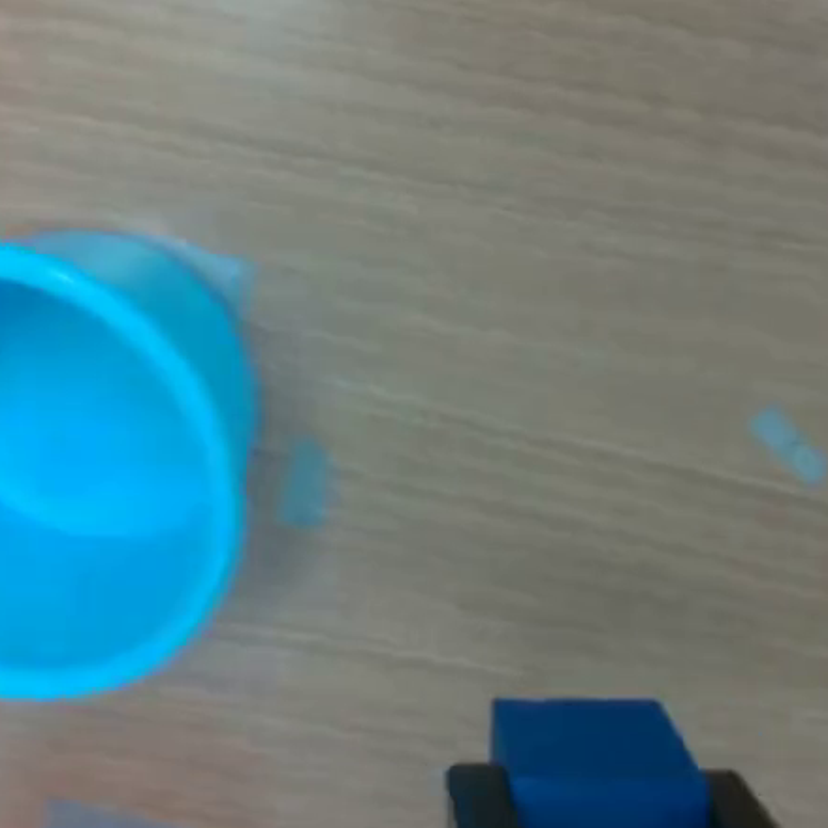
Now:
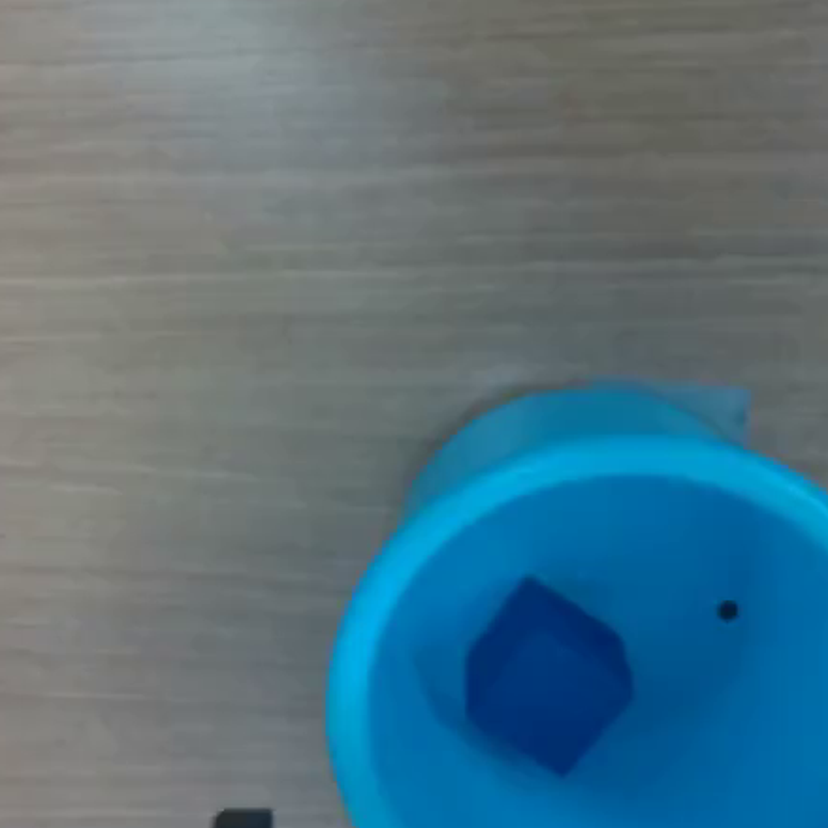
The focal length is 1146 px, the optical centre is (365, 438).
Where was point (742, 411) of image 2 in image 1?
[250, 282]
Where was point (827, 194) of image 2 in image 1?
[330, 108]
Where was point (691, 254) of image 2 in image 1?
[217, 137]
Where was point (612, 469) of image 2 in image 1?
out of view
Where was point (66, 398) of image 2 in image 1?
out of view
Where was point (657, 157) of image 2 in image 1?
[194, 45]
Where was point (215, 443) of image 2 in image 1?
out of view
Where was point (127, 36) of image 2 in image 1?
out of view
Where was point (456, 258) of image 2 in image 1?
[20, 99]
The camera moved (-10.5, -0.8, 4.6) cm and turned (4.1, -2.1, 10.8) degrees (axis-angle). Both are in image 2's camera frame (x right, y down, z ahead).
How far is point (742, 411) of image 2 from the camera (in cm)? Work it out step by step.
Same point in image 1: (250, 282)
Lens distortion: small
With the camera's turn undone = (250, 282) rotated by (-4.1, 2.1, -10.8) degrees = (273, 385)
Parallax in x = 273 − 742 = -469 px
Pixels from centre = 273 − 365 = -92 px
Depth = (focal length × move right − pixels from centre × move ahead) / parallax = (1146 × (-10.5) − (-92) × 4.6) / (-469) = (-12033 − (-423.2)) / (-469) = -11609.8 / (-469) = 24.8 cm
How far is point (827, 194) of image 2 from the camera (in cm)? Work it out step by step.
Same point in image 1: (330, 108)
Lens distortion: small
With the camera's turn undone = (330, 108) rotated by (-4.1, 2.1, -10.8) degrees = (320, 203)
Parallax in x = 320 − 827 = -507 px
Pixels from centre = 320 − 365 = -45 px
Depth = (focal length × move right − pixels from centre × move ahead) / parallax = (1146 × (-10.5) − (-45) × 4.6) / (-507) = (-12033 − (-207)) / (-507) = -11826 / (-507) = 23.3 cm
